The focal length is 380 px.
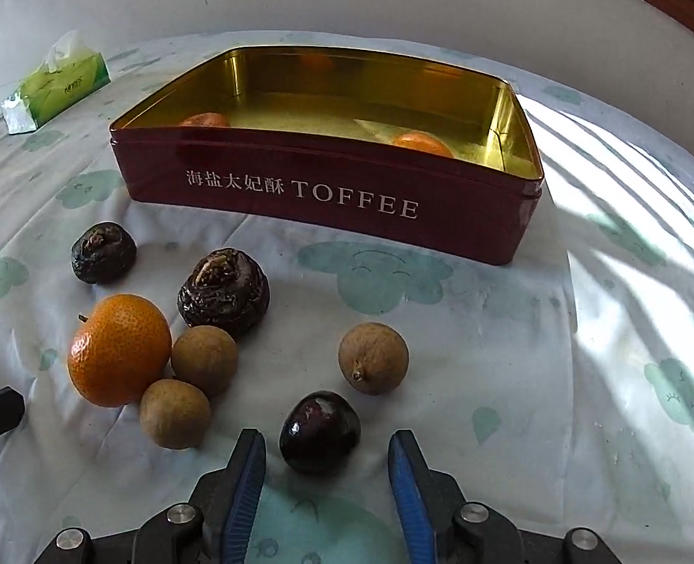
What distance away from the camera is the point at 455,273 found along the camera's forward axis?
177mm

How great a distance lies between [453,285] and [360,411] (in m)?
0.076

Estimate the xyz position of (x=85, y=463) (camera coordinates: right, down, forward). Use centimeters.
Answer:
(-9.7, 6.4, 10.6)

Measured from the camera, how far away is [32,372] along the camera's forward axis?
0.127 metres

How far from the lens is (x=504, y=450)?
4.76 inches

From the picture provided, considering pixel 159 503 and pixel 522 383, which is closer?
pixel 159 503

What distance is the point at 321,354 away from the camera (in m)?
0.145

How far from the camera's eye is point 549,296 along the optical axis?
0.172 m

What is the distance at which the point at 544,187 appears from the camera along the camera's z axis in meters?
0.245

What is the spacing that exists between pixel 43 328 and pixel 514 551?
20.7cm

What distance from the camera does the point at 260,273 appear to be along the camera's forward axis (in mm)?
151

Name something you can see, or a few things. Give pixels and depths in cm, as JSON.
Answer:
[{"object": "tin", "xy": [322, 204], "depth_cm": 18.5}, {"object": "dark plum", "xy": [320, 432], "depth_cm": 10.5}]

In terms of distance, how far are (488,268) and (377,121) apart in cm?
16.6

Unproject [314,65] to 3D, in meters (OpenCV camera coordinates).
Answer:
(-0.025, -0.190, 0.295)

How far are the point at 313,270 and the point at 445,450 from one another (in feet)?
0.313

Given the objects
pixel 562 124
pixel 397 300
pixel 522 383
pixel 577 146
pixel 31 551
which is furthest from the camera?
pixel 562 124

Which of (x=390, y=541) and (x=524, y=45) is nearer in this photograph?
(x=390, y=541)

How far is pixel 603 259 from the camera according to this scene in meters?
0.198
